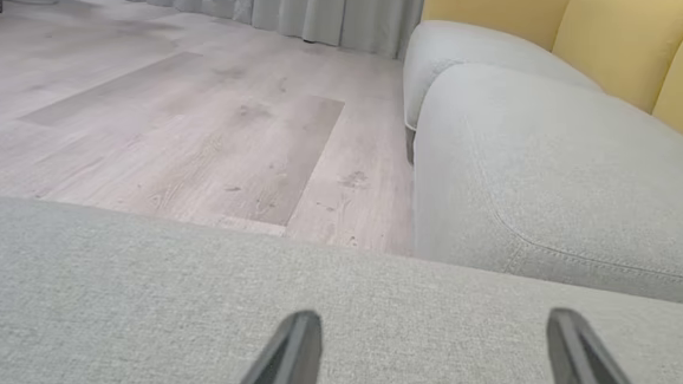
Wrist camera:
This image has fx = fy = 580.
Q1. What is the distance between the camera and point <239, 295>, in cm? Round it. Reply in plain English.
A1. From the viewpoint of this photo, point <239, 295> is 30 cm away.

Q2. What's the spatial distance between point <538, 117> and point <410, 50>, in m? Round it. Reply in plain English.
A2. The 3D distance between point <538, 117> and point <410, 50> comes to 1.41 m.

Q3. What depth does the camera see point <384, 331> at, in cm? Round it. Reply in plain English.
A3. Point <384, 331> has a depth from the camera of 29 cm.

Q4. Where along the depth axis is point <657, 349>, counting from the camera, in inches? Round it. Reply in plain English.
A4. From the lens, point <657, 349> is about 12 in away.

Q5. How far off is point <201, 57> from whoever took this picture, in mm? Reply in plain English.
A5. The distance from the camera to point <201, 57> is 2601 mm.

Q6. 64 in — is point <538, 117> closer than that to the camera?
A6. Yes

